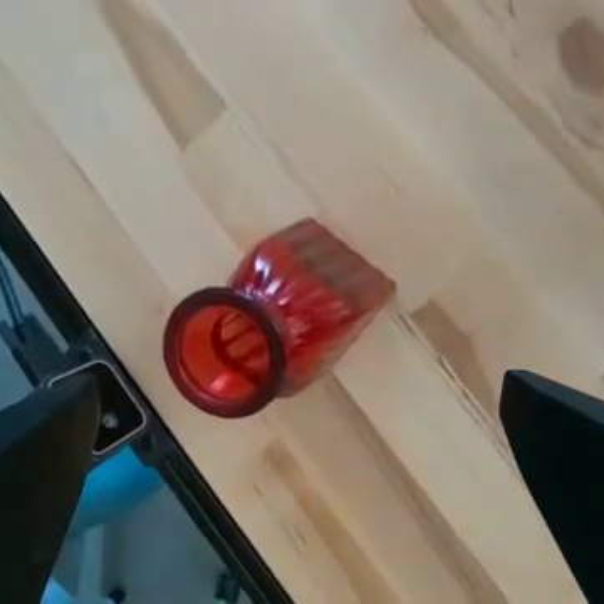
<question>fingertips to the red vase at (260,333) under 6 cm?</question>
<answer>Yep.</answer>
